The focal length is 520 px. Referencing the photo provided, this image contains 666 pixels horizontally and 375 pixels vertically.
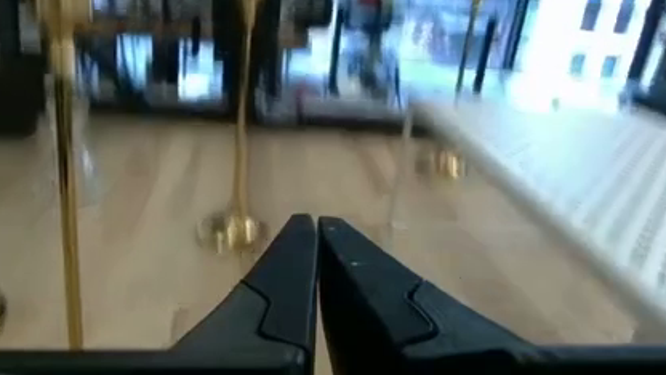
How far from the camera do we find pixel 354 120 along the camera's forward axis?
784 millimetres

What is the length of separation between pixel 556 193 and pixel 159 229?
32.3cm

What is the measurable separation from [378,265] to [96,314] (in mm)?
319

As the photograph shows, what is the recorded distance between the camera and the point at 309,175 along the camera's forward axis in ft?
2.004

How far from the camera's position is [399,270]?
8.1 centimetres

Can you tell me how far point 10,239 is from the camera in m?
0.403

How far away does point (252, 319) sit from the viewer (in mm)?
64

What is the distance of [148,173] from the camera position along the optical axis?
1.815 feet

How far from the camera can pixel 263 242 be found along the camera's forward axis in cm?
46.0

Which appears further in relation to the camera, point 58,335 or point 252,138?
point 252,138

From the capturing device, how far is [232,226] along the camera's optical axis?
1.504 feet

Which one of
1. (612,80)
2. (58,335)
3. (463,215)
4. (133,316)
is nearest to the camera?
(58,335)

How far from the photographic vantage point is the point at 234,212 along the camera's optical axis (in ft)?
1.544

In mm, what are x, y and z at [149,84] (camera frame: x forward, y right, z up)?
(749, -278, 156)

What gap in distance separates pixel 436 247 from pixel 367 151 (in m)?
0.252

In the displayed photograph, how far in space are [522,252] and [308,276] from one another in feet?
1.562

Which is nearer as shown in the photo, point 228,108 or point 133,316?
point 133,316

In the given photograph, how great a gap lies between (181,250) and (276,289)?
14.86 inches

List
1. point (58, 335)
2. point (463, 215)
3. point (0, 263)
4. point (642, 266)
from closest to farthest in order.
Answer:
point (642, 266) < point (58, 335) < point (0, 263) < point (463, 215)

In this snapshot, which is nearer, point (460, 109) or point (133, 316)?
point (133, 316)

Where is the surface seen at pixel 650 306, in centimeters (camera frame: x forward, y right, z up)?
(20.1, 11.4, -4.2)

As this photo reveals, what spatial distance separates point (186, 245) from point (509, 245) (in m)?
0.308

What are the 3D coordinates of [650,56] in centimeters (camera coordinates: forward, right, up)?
(374.4, 218.2, 90.9)
